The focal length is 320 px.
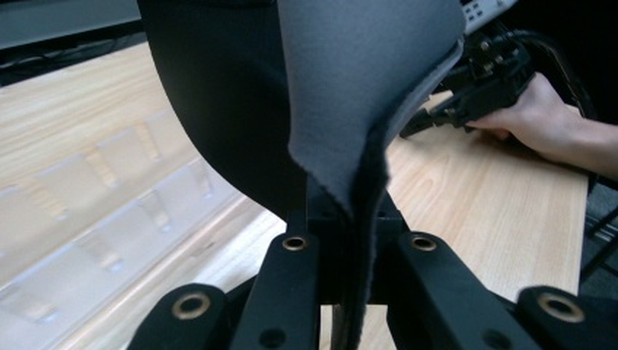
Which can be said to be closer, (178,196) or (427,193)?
(178,196)

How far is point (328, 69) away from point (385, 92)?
1.4cm

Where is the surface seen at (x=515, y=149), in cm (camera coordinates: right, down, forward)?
(23.8, -3.2, 36.3)

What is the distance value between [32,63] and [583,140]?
6.208ft

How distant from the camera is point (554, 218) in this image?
294 millimetres

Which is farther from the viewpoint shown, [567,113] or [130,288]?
[567,113]

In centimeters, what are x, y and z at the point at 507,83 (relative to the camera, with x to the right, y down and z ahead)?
(18.7, -8.8, 29.6)

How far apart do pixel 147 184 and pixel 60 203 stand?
65 mm

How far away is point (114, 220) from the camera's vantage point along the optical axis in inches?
7.09

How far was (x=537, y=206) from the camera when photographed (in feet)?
0.994

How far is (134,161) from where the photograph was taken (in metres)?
0.249

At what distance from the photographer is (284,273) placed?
64mm

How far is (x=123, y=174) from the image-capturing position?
0.246 m

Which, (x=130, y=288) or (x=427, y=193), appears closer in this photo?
(x=130, y=288)

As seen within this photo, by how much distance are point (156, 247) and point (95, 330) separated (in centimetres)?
6.0

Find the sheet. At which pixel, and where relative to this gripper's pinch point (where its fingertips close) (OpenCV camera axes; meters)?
[349,86], offset (-0.001, -0.024, -0.047)

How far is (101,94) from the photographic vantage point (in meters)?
0.378

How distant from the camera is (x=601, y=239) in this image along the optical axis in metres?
0.861
